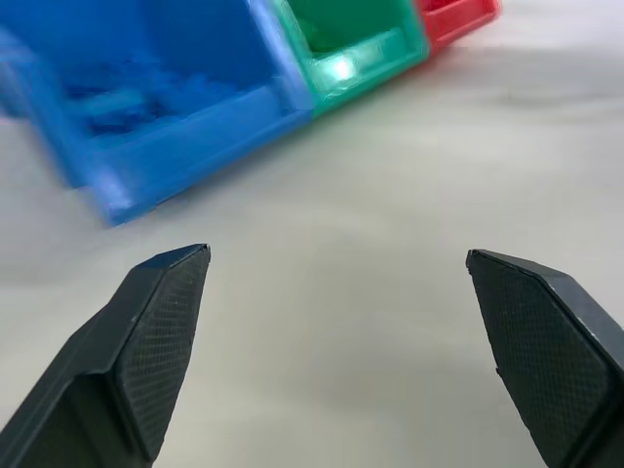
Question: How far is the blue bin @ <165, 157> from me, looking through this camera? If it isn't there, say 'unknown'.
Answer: 6.2 in

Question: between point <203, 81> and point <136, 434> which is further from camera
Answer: Point <203, 81>

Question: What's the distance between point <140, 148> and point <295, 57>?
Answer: 3.8 in

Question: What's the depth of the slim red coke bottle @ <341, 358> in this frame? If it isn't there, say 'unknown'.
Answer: unknown

